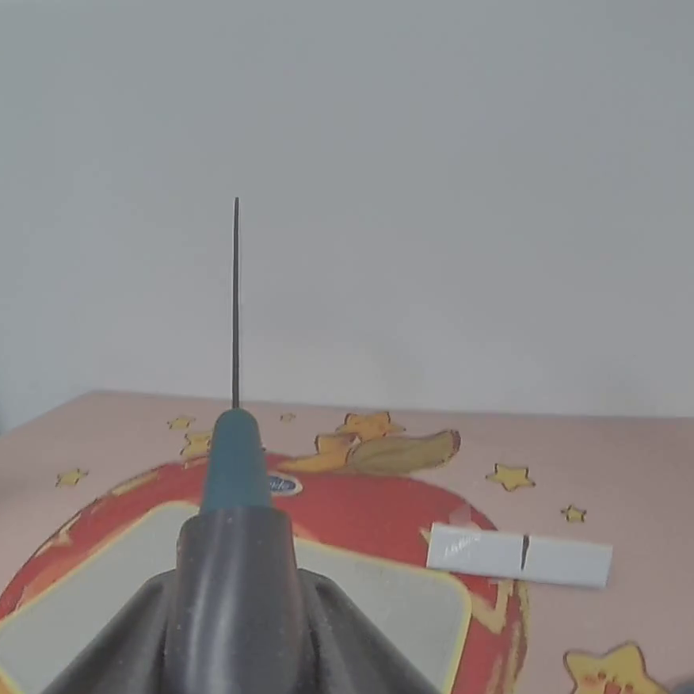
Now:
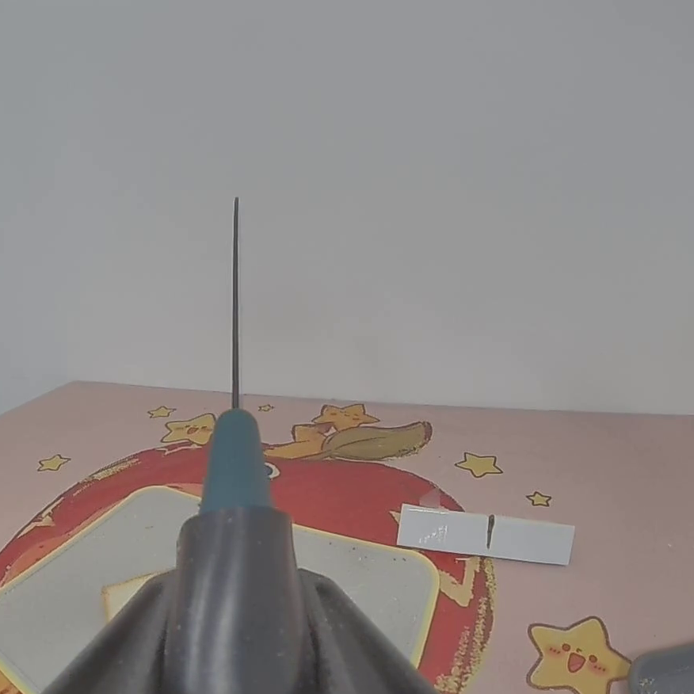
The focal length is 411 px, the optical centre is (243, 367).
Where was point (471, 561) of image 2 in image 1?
[504, 584]
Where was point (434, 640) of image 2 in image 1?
[465, 669]
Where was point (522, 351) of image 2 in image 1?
[552, 354]
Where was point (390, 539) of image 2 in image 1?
[420, 561]
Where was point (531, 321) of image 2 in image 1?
[562, 323]
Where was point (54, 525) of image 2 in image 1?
[71, 544]
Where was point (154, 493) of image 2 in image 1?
[173, 509]
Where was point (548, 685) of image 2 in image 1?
out of view
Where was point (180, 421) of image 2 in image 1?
[199, 432]
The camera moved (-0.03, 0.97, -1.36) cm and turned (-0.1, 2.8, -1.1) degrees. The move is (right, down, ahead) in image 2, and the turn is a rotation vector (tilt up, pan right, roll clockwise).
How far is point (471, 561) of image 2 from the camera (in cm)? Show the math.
Match in image 1: (504, 584)
Lens distortion: too large to triangulate
Depth ≈ 23.5 cm
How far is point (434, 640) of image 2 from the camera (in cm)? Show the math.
Match in image 1: (465, 669)
Lens distortion: too large to triangulate
Depth ≈ 18.6 cm
